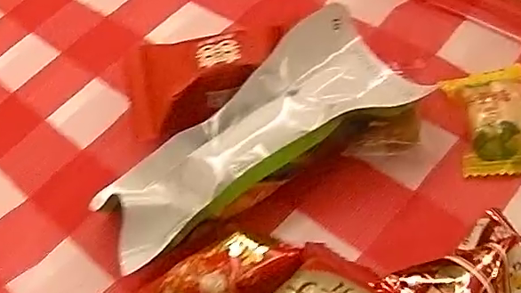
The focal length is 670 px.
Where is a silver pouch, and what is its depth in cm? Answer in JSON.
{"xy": [322, 77], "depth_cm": 21.6}
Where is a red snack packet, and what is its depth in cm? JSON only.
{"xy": [178, 85], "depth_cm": 22.5}
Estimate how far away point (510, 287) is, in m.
0.173
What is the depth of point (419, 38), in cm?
25.1
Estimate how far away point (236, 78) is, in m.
0.225
